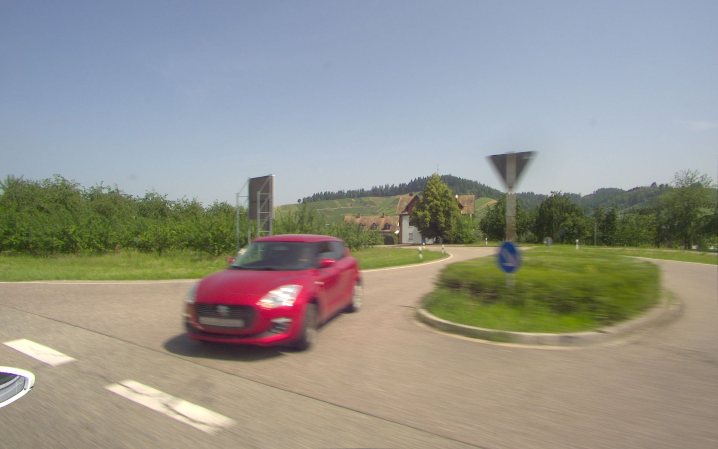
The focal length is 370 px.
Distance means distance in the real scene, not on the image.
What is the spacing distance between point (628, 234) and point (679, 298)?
53780 mm

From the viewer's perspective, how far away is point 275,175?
50.6 ft

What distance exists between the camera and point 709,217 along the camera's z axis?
154 ft

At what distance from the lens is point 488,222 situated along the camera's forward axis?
67644 millimetres

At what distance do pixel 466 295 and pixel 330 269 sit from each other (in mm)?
3120

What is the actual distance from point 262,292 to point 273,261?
87.8 inches

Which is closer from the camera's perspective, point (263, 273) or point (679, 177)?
point (263, 273)

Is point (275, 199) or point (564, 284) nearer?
point (564, 284)

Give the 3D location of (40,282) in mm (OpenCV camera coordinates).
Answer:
(-10027, 1540, 11559)

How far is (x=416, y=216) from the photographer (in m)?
70.6

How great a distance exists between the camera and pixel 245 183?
54.1 feet

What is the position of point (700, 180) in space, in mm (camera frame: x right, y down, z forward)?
(56944, -8157, 61308)

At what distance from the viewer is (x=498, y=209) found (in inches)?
2494

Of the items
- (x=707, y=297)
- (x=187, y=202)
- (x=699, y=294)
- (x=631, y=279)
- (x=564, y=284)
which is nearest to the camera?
(x=564, y=284)

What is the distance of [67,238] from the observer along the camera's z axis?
26950mm

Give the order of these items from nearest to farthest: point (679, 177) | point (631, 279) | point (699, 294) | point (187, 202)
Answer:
1. point (631, 279)
2. point (699, 294)
3. point (679, 177)
4. point (187, 202)

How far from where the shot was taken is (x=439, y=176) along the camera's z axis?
72351 millimetres

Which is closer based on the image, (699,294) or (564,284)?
(564,284)

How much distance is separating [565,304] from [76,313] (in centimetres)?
890

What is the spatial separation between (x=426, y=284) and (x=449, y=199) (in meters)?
60.1

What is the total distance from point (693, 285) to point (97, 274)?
2032cm

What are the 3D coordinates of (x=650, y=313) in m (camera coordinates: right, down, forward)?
(5.20, 1.42, 6.57)

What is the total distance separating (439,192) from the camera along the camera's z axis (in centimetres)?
6957
